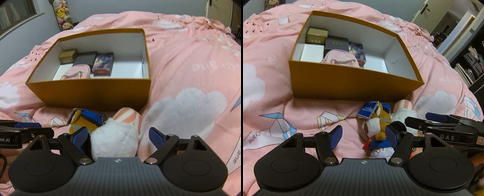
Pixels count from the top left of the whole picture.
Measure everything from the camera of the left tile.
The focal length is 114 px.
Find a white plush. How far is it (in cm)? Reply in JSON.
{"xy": [116, 141], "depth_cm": 16.2}
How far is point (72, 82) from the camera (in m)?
0.194
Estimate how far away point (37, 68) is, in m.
0.246
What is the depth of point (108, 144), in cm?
16.0
